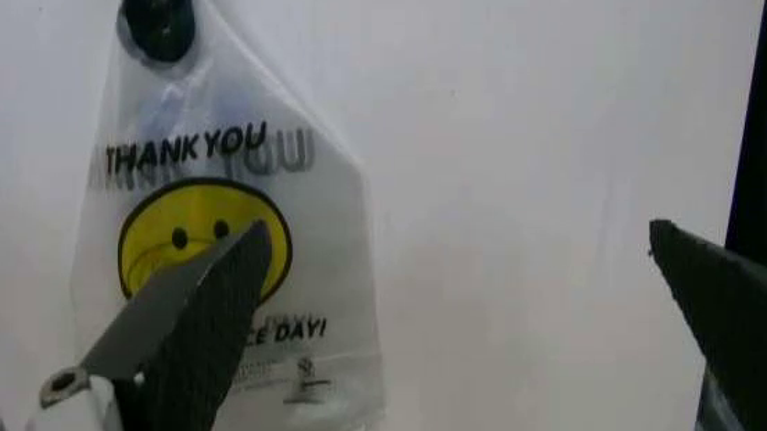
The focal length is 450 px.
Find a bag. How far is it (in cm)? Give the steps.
Pixel: (208, 148)
Edge pixels: (90, 173), (347, 155)
Size in the image = sqrt((347 - 90)^2 + (173 - 155)^2) = 258 px
True size: about 23.9 cm
Depth = focal length * true size / size in the image = 450 * 23.9 / 258 = 41.7 cm
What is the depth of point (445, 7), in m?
0.382
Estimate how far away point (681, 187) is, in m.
0.416
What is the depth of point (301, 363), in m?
0.472
